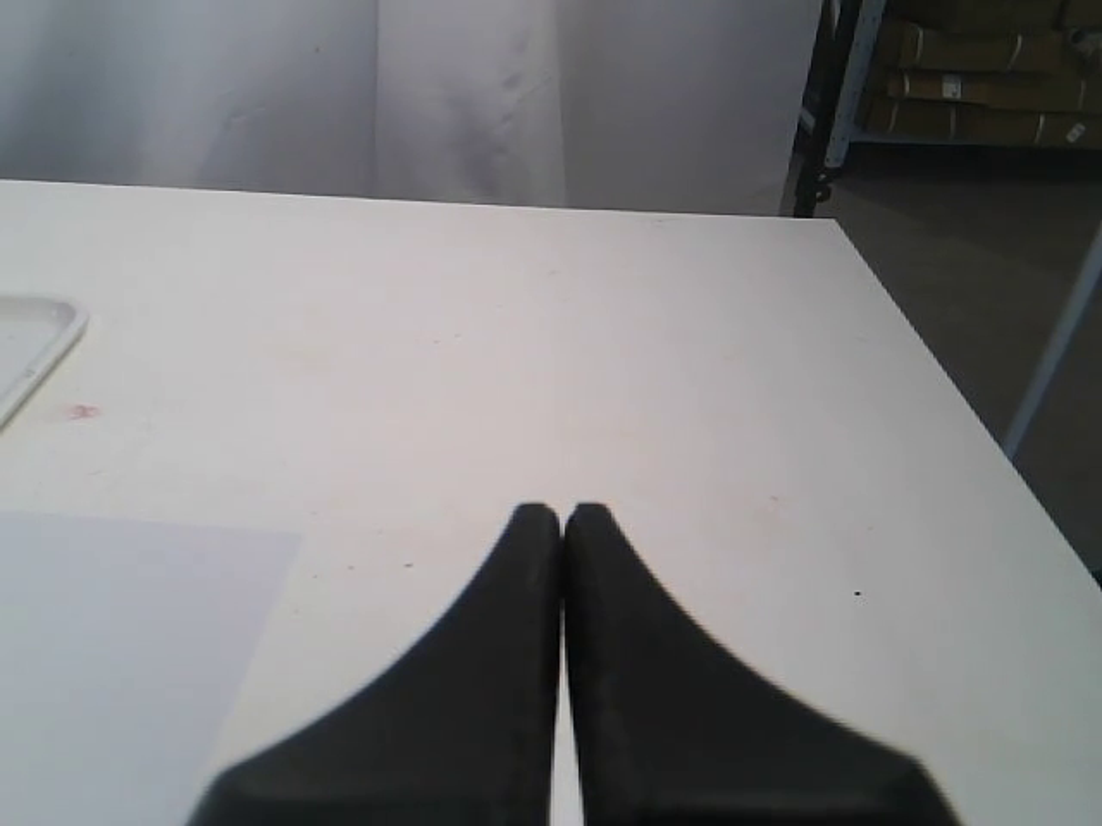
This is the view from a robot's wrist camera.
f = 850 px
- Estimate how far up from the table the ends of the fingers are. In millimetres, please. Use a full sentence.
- To bring its tips level with the table, the hand must descend 170 mm.
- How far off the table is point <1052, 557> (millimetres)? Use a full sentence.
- Relative to the table, the height of point <1052, 557> is 0 mm.
